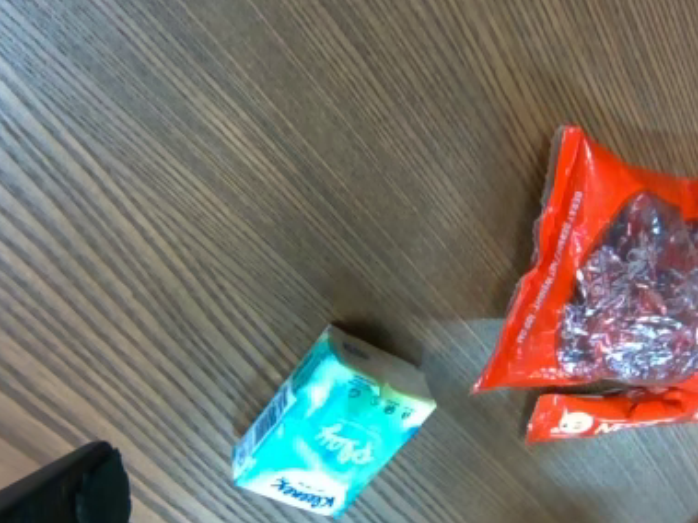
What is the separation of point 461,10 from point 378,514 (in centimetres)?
23.9

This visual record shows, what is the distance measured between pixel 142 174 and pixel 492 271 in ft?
0.449

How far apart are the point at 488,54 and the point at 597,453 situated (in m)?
0.220

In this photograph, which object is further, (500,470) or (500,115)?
(500,470)

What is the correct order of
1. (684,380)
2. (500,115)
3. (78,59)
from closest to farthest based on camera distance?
(78,59) → (500,115) → (684,380)

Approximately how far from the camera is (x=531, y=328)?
21.9 cm

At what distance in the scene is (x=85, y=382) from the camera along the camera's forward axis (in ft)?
0.805

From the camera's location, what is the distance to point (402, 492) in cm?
29.9

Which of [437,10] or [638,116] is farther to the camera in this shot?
[638,116]

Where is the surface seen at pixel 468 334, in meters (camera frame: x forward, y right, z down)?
(0.257, 0.053, 0.032)

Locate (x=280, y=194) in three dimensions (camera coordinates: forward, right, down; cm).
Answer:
(21.9, -2.3, -2.4)

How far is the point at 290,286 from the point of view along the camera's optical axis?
0.236 m

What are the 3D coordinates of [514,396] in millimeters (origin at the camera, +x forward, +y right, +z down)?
(278, 80, 65)

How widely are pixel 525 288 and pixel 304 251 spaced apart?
3.31 inches

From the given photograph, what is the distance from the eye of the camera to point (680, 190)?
21.9 centimetres

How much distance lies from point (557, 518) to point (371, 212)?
0.722 feet

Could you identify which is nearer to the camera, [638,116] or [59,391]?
[638,116]

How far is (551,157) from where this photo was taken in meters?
0.206

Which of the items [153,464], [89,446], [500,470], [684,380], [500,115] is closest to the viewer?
[89,446]

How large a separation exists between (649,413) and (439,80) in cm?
18.9

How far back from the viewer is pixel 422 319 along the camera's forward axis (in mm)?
251

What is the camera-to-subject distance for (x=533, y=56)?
0.205 metres

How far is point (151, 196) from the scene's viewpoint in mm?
214
